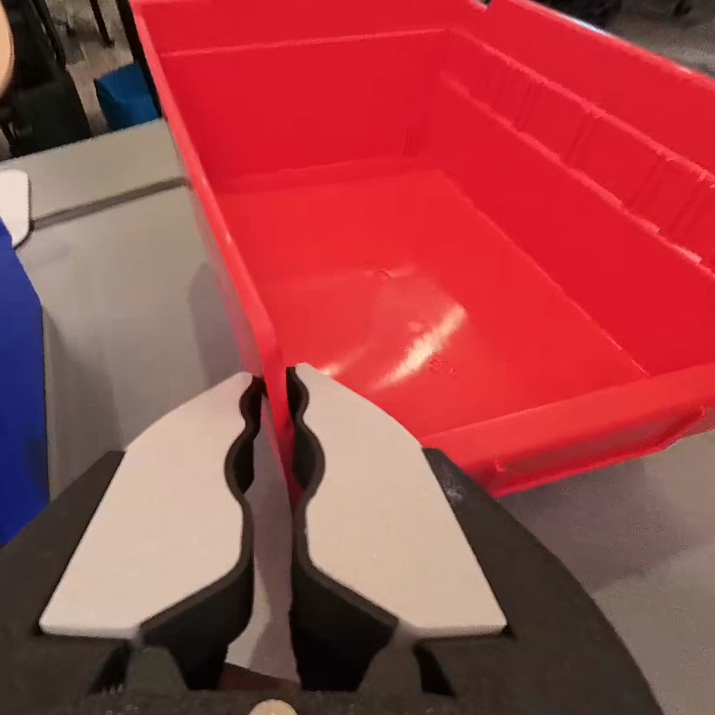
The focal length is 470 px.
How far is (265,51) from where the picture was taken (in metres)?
0.30

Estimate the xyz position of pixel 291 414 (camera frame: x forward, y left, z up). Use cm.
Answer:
(12.4, 1.9, -1.6)

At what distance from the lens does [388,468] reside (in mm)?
90

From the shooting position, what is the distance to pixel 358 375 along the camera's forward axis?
0.756ft

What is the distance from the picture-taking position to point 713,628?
19.2 cm

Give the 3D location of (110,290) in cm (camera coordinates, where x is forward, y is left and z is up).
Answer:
(33.6, 19.2, 5.0)

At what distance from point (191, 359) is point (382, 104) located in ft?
0.74

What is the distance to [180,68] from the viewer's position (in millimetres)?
286

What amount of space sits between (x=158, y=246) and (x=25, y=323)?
0.451ft

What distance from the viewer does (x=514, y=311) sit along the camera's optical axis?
0.911 ft

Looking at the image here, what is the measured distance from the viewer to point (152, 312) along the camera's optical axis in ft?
1.05

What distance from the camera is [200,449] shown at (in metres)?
0.09

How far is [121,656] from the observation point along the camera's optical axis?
0.05 metres

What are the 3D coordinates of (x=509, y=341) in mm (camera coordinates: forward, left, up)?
(261, -74, 6)
